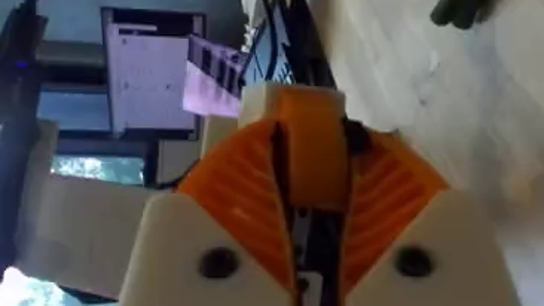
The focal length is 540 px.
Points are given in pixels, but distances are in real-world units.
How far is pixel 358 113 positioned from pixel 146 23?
5.107ft

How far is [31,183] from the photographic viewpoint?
1.022 ft

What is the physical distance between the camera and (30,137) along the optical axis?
312 mm

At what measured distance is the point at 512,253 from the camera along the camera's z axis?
0.326m

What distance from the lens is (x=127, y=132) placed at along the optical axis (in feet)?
7.443

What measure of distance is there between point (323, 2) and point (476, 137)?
418mm

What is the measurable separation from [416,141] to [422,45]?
0.266 ft

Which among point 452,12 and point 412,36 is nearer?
point 452,12

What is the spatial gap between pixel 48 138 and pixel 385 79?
31.4 cm

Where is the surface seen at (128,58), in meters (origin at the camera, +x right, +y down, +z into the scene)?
(-0.538, -0.358, 2.064)

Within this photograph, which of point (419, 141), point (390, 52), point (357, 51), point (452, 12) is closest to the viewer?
point (452, 12)

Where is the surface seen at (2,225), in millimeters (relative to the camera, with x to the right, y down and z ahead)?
(-143, 38, 301)

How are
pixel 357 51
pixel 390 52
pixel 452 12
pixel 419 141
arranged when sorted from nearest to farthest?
1. pixel 452 12
2. pixel 419 141
3. pixel 390 52
4. pixel 357 51

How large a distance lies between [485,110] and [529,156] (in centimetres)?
5.5

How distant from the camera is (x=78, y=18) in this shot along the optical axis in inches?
120.95

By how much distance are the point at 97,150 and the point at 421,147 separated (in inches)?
129.43

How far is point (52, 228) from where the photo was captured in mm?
307

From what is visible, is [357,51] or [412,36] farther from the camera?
[357,51]

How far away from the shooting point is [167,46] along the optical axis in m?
2.040

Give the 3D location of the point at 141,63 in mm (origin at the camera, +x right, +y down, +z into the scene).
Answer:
(-491, -343, 2076)

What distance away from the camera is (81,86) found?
10.704ft

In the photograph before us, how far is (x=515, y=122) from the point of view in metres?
0.325
